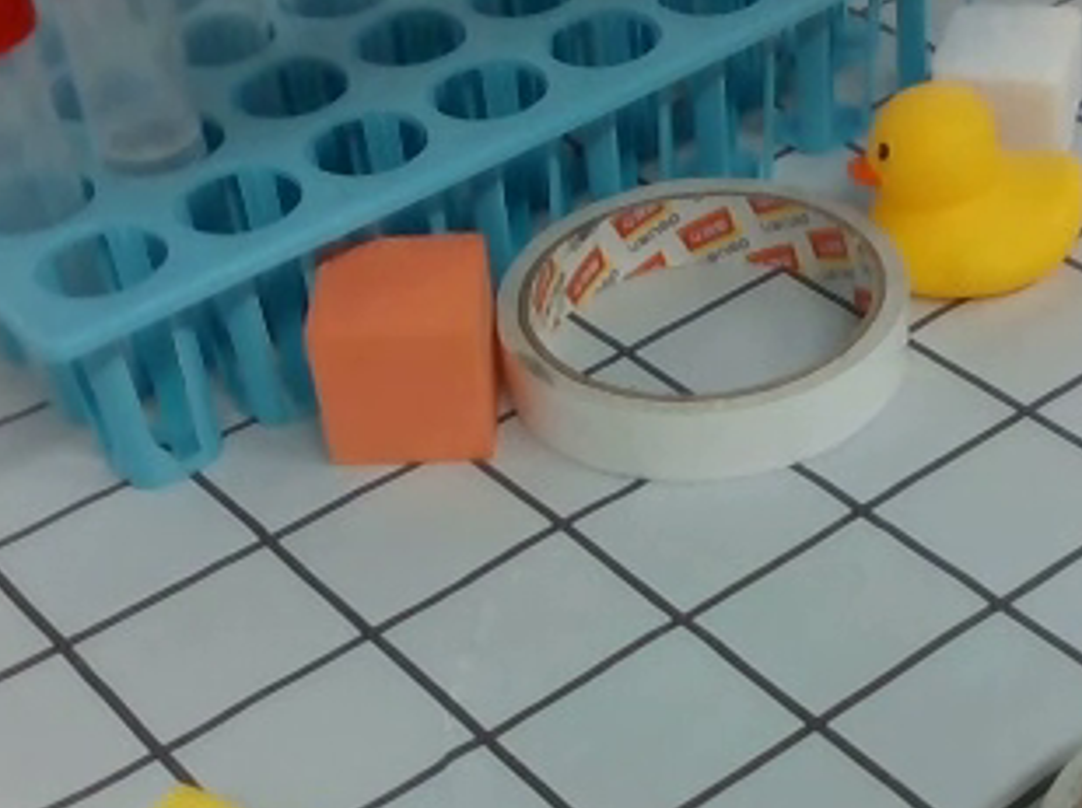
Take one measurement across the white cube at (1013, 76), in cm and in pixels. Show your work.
Physical size ≈ 3.4 cm
Opposite edges: (936, 76), (1080, 76)
Apparent size = 1080 - 936 = 144 px
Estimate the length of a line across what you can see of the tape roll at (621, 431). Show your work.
Physical size ≈ 8.8 cm
Opposite edges: (498, 328), (905, 328)
Apparent size = 905 - 498 = 407 px
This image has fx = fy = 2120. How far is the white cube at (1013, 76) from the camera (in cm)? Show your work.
Distance from the camera = focal length · physical size / apparent size = 2120 · 3.4 / 144 = 50.1 cm
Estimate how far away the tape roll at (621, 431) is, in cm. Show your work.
Distance from the camera = focal length · physical size / apparent size = 2120 · 8.8 / 407 = 45.8 cm
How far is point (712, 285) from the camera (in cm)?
50.3
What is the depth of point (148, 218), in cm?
44.9
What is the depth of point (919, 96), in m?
0.477
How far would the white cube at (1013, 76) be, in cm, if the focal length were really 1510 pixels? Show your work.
Distance from the camera = focal length · physical size / apparent size = 1510 · 3.4 / 144 = 35.7 cm
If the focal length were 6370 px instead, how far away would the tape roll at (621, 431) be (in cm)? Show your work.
Distance from the camera = focal length · physical size / apparent size = 6370 · 8.8 / 407 = 137.7 cm
